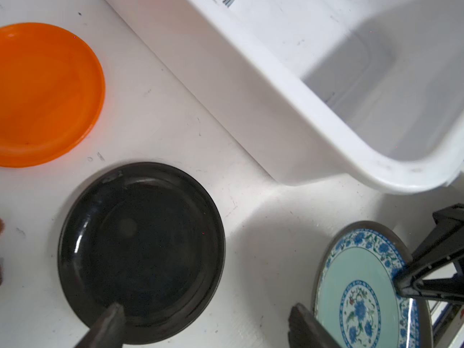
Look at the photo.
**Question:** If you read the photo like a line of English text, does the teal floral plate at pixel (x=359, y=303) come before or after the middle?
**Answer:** after

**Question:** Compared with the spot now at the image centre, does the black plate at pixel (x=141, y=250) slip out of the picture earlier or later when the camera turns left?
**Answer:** later

